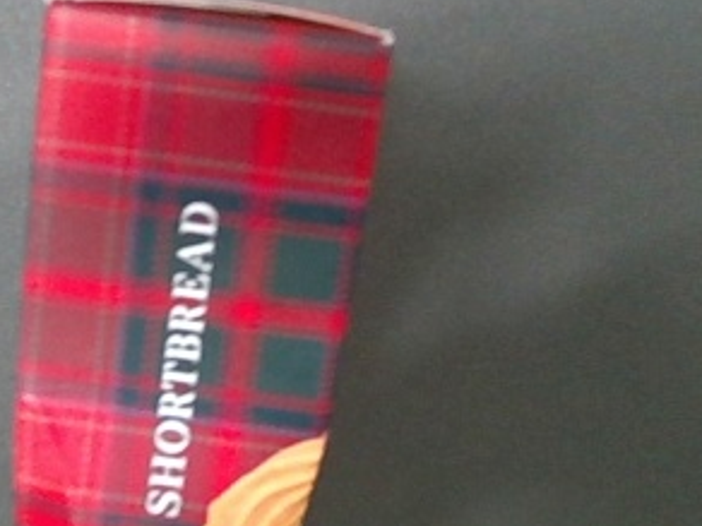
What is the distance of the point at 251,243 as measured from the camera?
0.355ft

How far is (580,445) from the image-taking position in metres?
0.228

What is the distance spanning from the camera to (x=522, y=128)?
21.1cm

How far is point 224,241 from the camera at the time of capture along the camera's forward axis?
0.108 metres

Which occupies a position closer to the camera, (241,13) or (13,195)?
(241,13)

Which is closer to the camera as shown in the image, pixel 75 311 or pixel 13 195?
pixel 75 311

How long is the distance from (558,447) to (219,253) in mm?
142

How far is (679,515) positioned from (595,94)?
102 mm

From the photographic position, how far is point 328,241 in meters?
0.110

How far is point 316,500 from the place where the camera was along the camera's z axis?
0.225m

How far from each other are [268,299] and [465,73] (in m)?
0.113

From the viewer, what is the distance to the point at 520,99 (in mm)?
210

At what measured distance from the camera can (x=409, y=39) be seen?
0.205m

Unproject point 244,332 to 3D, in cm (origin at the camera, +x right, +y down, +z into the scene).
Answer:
(-1.3, 0.8, 11.1)

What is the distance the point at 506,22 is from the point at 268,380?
0.122 m

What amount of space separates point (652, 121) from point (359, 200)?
0.124 meters

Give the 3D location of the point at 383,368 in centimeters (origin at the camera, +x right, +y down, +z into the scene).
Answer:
(0.7, 2.4, 22.0)

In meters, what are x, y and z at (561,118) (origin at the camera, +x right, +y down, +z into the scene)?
(0.045, -0.031, 0.212)

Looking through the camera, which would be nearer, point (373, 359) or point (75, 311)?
point (75, 311)

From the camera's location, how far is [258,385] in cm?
11.3

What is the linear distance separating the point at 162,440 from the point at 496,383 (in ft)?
0.407
